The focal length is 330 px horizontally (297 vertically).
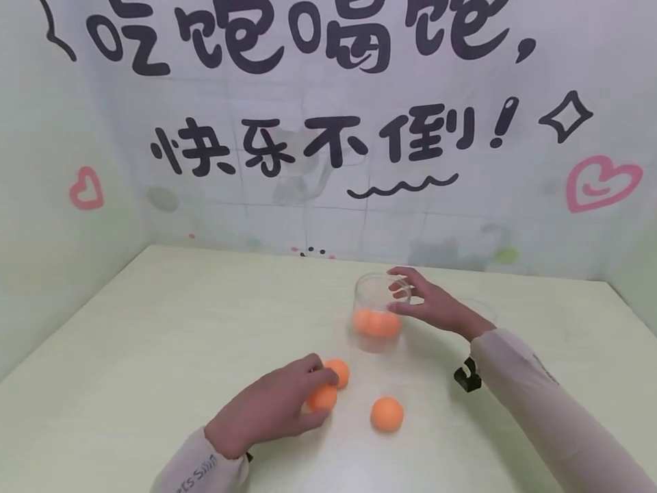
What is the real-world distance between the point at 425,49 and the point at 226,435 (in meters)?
0.580

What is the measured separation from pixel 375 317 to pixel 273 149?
1.192ft

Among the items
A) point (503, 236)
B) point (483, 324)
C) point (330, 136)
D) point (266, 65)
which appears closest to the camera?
point (483, 324)

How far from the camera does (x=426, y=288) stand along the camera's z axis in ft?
1.535

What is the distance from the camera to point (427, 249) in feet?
2.230

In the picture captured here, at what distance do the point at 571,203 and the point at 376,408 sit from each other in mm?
521

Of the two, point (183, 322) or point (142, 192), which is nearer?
point (183, 322)

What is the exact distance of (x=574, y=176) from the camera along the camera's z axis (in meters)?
0.552

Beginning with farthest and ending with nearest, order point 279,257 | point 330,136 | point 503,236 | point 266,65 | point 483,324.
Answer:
point 279,257 → point 503,236 → point 330,136 → point 266,65 → point 483,324

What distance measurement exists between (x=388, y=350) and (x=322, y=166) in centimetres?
36.8

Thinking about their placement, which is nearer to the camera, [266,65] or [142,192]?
[266,65]

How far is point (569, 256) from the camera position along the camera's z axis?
25.72 inches

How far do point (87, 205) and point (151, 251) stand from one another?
0.670 feet

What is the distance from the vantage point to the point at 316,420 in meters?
0.371

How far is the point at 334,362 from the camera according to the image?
1.555ft

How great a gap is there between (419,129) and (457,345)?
0.402 meters

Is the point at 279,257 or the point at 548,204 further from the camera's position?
the point at 279,257

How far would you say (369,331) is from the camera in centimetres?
50.3

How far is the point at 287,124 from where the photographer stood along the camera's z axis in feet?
1.829

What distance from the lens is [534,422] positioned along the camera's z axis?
1.078 feet

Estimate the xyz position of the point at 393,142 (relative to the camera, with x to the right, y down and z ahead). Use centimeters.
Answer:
(11.2, -19.6, 55.4)

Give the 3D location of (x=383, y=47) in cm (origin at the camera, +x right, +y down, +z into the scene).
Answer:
(8.0, -31.7, 46.8)

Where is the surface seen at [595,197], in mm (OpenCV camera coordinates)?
(474, -96, 568)
